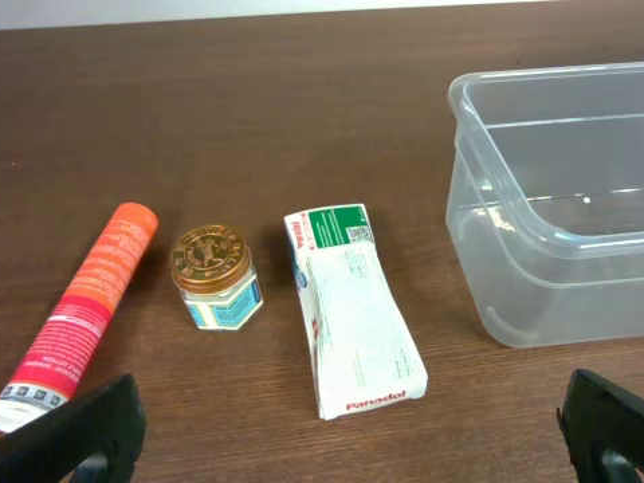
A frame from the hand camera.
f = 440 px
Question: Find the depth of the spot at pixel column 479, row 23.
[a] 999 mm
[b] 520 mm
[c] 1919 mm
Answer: b

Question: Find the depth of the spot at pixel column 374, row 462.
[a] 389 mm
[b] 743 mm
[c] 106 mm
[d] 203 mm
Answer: d

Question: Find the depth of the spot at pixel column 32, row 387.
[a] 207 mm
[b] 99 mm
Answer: a

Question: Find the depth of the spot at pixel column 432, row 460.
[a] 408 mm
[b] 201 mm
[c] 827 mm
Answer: b

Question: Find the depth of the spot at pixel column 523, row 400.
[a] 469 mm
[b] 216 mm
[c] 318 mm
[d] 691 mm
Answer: b

